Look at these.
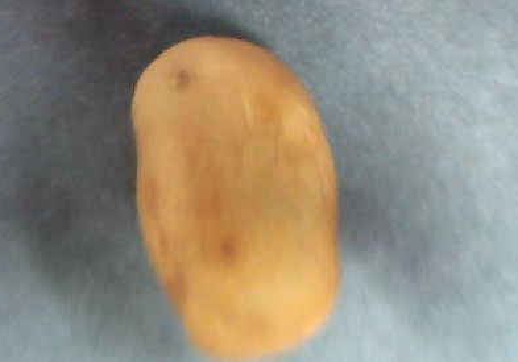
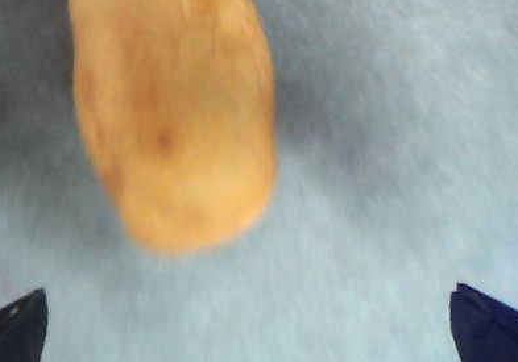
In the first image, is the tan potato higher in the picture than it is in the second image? no
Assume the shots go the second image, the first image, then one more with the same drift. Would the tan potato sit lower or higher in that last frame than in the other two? lower
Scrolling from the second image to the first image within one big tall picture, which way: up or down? up
